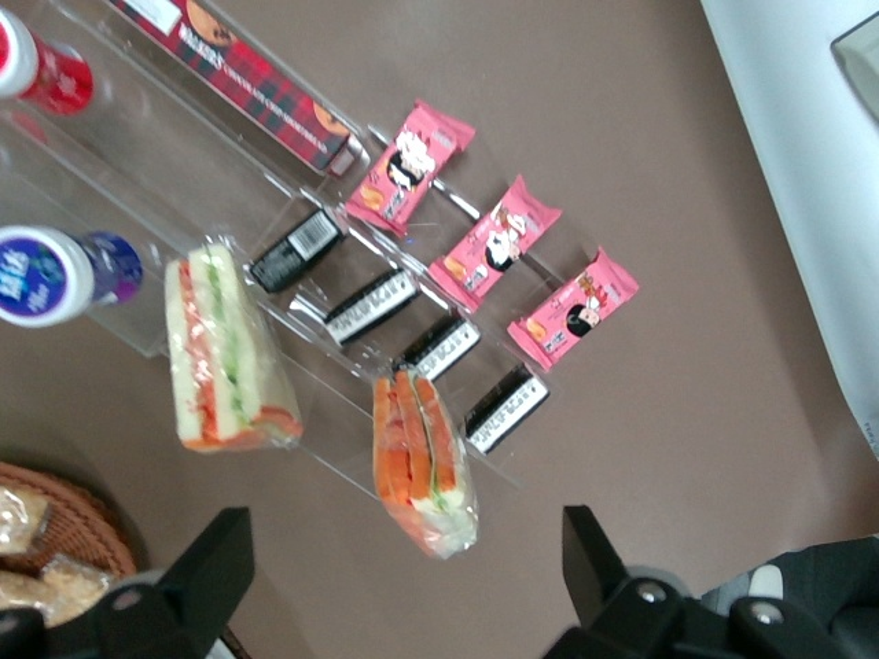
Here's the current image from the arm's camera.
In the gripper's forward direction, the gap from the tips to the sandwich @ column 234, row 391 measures 14.3 cm.
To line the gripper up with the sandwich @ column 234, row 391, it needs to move 11.0 cm left.
